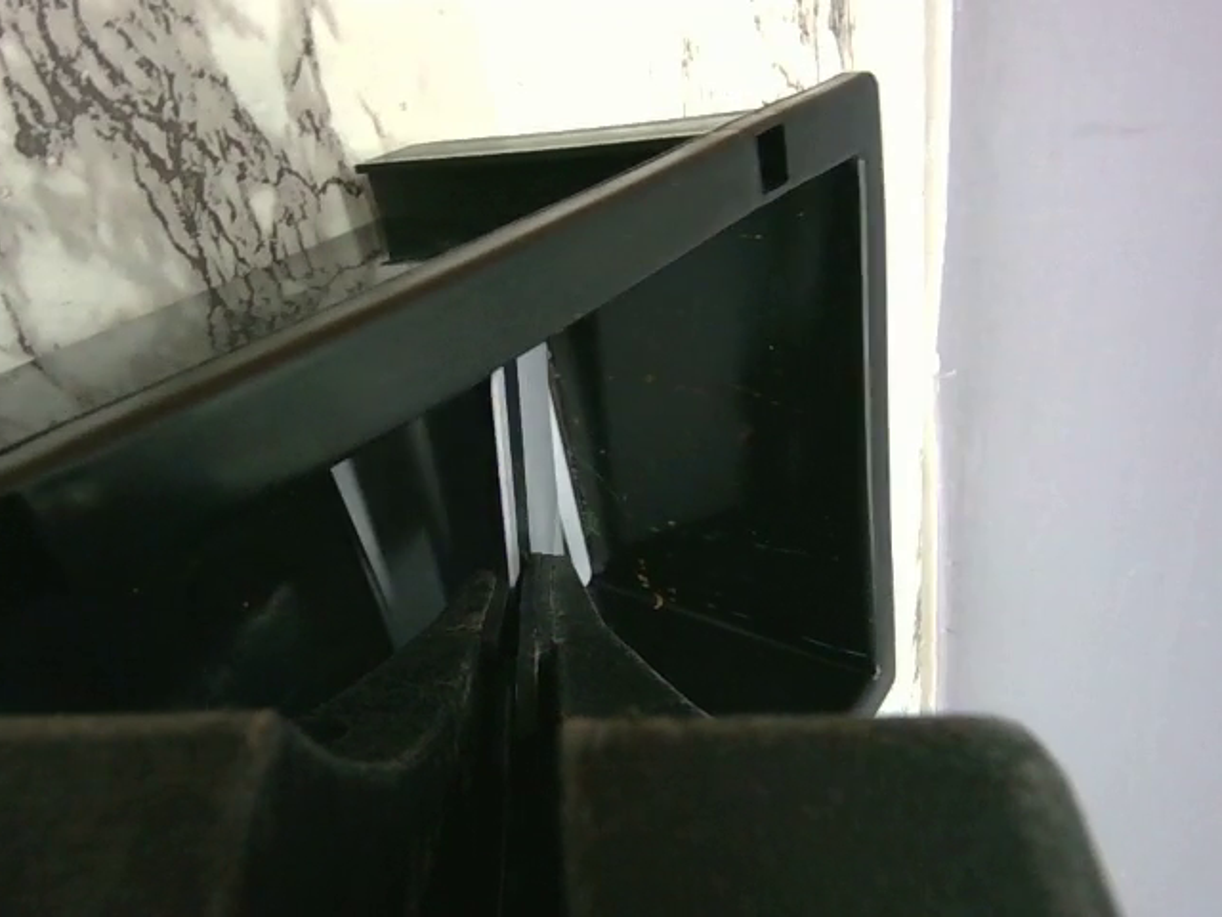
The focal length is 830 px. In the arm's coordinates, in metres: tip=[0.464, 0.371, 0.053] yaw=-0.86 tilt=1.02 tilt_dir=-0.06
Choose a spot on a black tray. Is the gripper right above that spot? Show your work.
Black tray: at (606, 211)
Spot straight below the gripper: (453, 545)
Gap right in the image ≈ -0.038 m (measured parallel to the ground, though from here the point appears right of the landing spot)
Gap up in the image ≈ 0.057 m
Image right, in the arm's axes = (cos(yaw), sin(yaw)) = (cos(-0.86), sin(-0.86)) = (0.652, -0.758)
Image up, in the arm's axes = (-sin(yaw), cos(yaw)) = (0.758, 0.652)
Move = gap right × image right + gap up × image up = -0.038 × (0.652, -0.758) + 0.057 × (0.758, 0.652) = (0.018, 0.066) m
Goal = tip + move = (0.464, 0.371) + (0.018, 0.066) = (0.482, 0.437) m
Length of the move = √(0.018² + 0.066²) = 0.068 m
Lined up (within 0.02 m)? 0.068 ≥ 0.02, so no
